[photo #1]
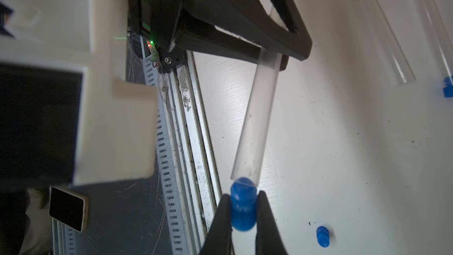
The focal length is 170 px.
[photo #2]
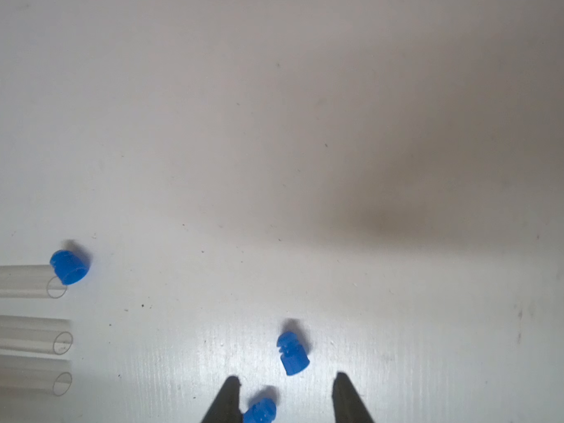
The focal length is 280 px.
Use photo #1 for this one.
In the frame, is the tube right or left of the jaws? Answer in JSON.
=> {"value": "right"}
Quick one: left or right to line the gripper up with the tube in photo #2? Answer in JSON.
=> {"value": "left"}
